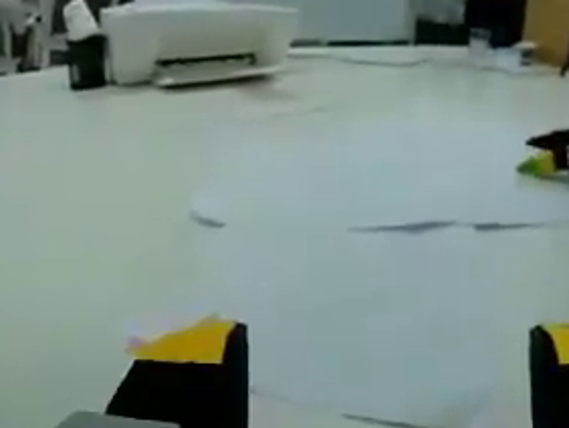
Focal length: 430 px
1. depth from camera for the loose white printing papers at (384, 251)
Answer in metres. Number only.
0.337
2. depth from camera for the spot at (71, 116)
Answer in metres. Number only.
0.621
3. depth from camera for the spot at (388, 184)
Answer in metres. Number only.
0.445
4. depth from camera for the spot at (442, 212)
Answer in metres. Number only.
0.388
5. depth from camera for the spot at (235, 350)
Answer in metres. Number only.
0.108
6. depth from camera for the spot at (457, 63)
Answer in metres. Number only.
1.169
